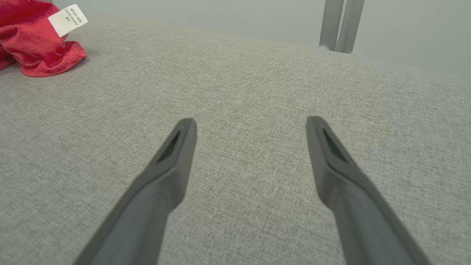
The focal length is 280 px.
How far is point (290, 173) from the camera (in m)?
0.17
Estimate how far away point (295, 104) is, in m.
0.23
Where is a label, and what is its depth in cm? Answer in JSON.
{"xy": [69, 19], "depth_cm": 28.5}
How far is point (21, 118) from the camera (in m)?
0.22
